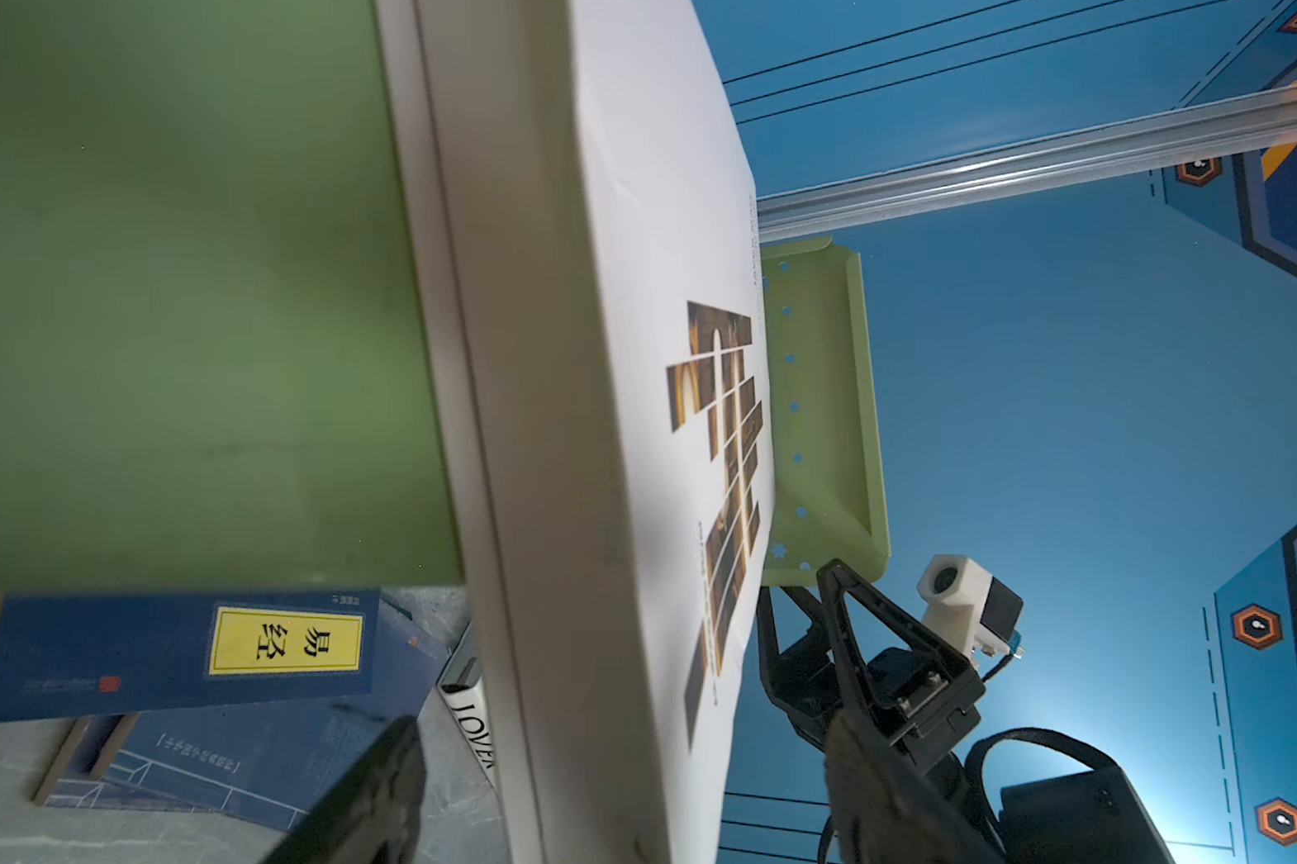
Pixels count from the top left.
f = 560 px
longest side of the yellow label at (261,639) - 8.7 cm
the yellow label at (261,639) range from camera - 30.1 cm
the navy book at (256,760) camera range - 31.2 cm
